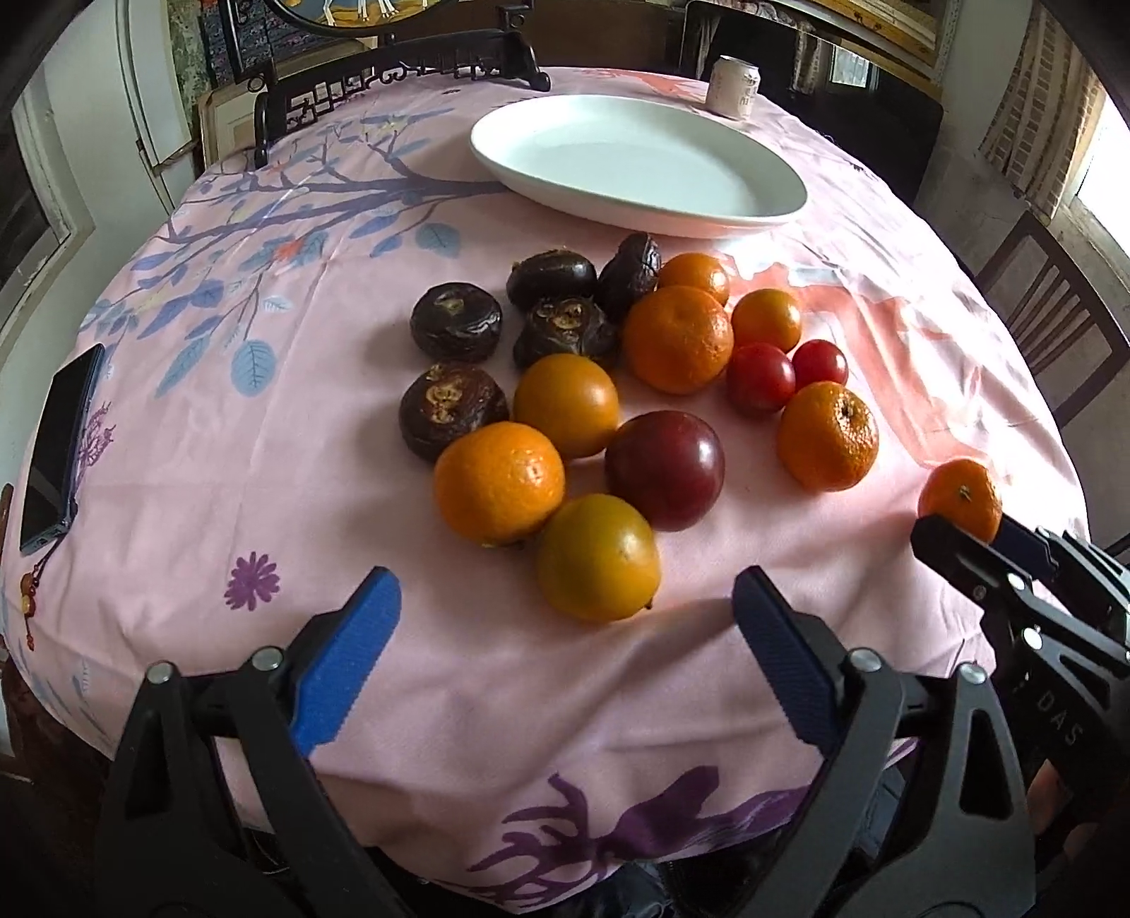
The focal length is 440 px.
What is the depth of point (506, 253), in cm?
22.5
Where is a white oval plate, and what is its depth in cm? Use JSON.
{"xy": [635, 163], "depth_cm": 28.9}
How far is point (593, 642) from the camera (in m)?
0.12
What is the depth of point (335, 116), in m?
0.39
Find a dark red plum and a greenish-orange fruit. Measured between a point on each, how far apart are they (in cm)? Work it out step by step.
Dark red plum: pixel (666, 469), depth ≈ 12.8 cm
Greenish-orange fruit: pixel (597, 557), depth ≈ 11.1 cm
Difference across the image ≈ 3.1 cm
Depth difference = 12.8 − 11.1 = 1.7 cm
Straight-line distance = √(difference across the image² + depth difference²) = √(3.1² + 1.7²) = 3.5 cm
